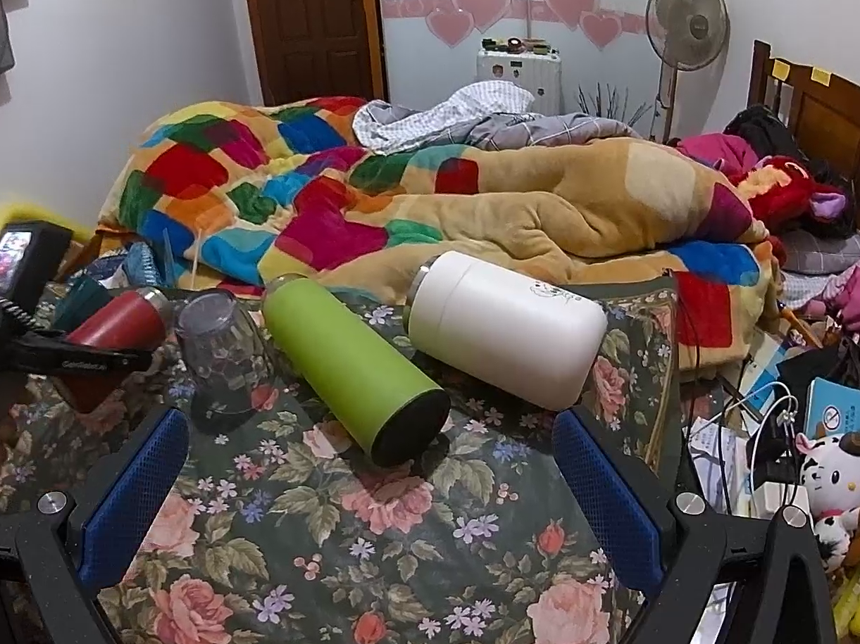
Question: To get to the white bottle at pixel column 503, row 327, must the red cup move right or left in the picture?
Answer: Right

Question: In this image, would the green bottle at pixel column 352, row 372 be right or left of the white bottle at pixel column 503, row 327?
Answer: Left

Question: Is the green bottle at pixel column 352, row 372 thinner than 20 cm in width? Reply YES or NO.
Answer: YES

